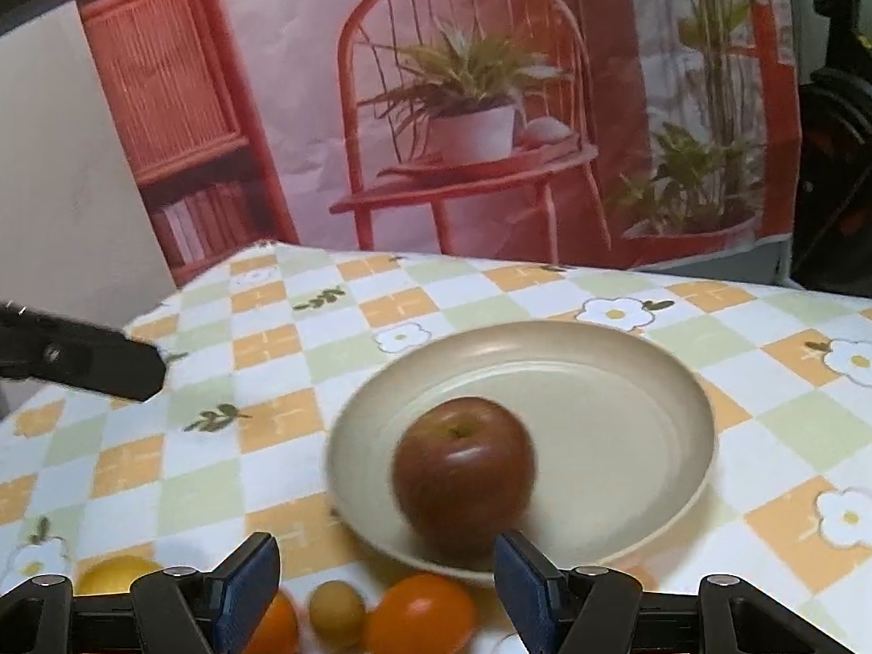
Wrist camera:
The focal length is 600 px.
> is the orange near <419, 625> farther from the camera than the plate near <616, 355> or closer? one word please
closer
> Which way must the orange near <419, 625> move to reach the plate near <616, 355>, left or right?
right
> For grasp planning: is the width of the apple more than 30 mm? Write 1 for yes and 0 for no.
1
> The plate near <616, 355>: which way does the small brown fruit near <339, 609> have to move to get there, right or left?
right
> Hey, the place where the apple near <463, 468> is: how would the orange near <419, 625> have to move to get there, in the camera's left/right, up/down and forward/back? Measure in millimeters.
right: 18 mm, up: 55 mm, forward: 22 mm
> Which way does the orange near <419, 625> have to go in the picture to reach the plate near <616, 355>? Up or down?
up
